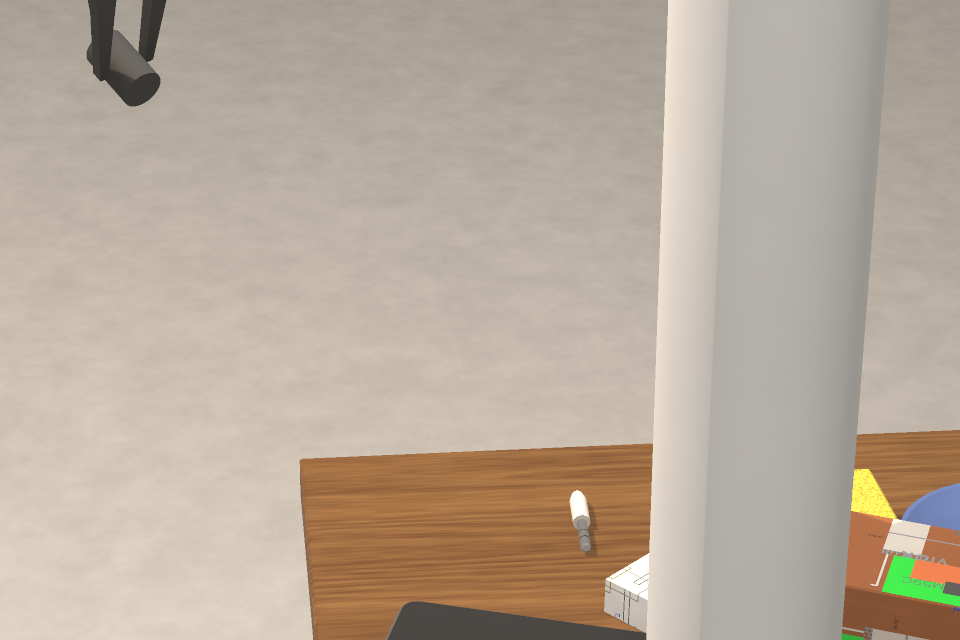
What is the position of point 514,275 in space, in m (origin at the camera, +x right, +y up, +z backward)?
(0.049, 0.063, -3.244)

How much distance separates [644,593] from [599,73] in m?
2.75

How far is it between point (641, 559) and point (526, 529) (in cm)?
10.0

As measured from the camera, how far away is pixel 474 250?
331.8 centimetres

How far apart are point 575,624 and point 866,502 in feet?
0.68

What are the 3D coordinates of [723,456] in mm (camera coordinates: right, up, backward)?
(71, -40, -663)

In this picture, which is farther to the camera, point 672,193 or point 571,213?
point 571,213

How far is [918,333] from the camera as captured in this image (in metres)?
3.10

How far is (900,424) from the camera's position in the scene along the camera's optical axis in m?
2.87

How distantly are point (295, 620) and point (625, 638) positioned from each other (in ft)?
3.94

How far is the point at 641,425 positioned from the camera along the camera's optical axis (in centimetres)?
285.5

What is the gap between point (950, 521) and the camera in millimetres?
1412

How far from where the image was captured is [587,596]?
4.432 feet

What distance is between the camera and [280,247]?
3.32 metres

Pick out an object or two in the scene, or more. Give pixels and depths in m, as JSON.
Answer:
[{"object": "plug", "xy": [581, 518], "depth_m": 1.414}]

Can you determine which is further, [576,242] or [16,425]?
[576,242]

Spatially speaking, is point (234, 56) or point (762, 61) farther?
point (234, 56)

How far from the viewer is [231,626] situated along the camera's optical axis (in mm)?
2443
